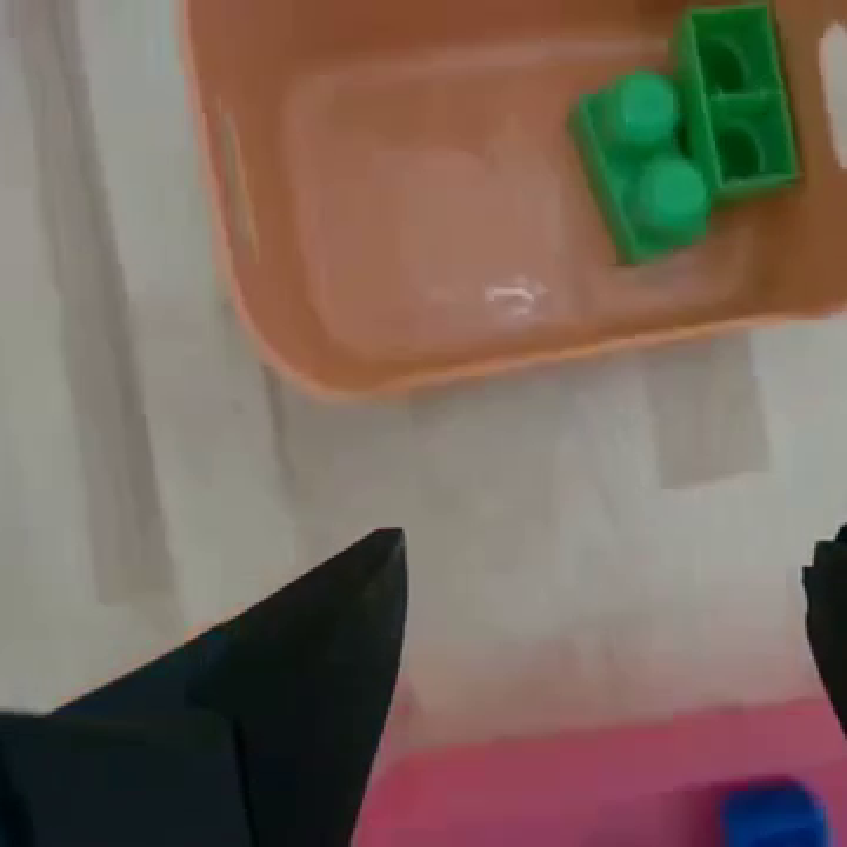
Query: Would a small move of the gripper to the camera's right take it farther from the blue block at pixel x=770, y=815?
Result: no
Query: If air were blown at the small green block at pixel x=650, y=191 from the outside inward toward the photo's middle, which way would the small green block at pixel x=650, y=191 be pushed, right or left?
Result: left
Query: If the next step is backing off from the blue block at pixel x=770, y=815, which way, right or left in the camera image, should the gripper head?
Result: left
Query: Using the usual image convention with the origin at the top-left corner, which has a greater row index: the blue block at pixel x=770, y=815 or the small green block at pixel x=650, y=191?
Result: the blue block
